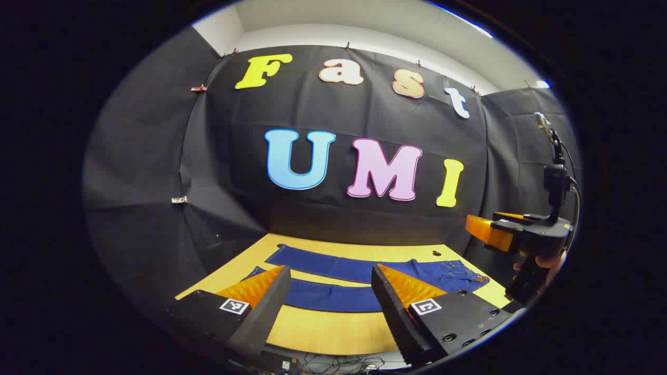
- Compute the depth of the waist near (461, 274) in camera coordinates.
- Maybe 517 mm.
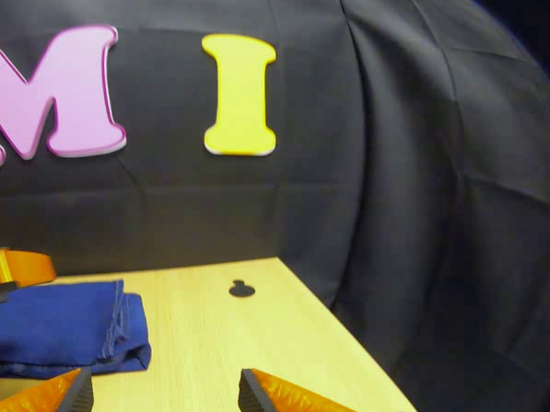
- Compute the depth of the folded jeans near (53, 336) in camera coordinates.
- Maybe 311 mm.
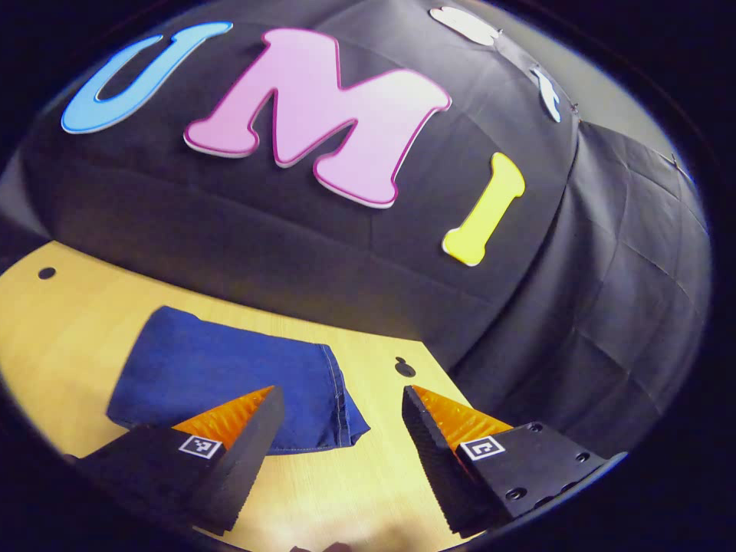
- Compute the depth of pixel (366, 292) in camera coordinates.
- Maybe 526 mm.
